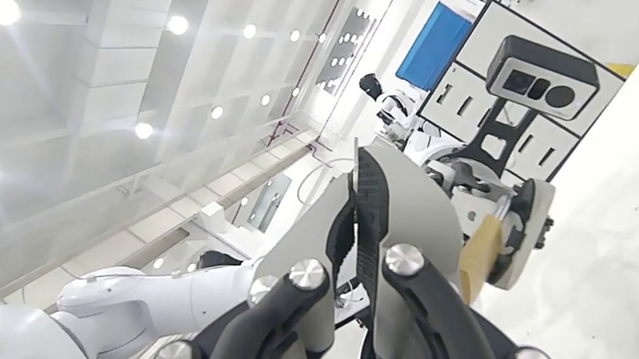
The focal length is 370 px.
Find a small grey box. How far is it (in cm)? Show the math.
Location: (548, 80)
Edges: (492, 61), (592, 96)
Apparent size = sqrt((592 - 492)**2 + (96 - 61)**2) = 106 px
Real size ~ 6.8 cm
Distance = focal length * real size / apparent size = 370 * 6.8 / 106 = 23.7 cm
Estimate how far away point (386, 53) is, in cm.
655.4
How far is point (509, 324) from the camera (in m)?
0.463
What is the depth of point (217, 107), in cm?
548.4
